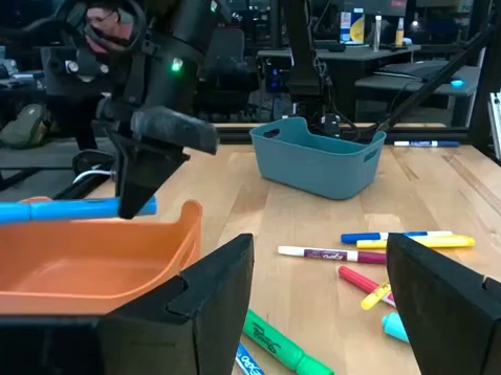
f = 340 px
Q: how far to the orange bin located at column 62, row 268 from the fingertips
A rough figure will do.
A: 38 cm
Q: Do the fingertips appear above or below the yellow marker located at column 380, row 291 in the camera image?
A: above
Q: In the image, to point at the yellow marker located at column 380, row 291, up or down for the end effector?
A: down
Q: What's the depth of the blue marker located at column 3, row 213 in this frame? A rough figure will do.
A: 26 cm
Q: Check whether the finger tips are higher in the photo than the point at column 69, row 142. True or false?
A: false
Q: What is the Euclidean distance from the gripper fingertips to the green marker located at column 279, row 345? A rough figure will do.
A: 19 cm
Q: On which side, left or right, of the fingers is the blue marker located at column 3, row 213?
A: left
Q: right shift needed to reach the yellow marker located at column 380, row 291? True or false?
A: true
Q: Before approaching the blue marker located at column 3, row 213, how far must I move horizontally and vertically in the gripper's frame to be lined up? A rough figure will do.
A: 24 cm to the left, then 5 cm down
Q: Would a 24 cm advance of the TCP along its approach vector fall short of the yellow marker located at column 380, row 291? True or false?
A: false
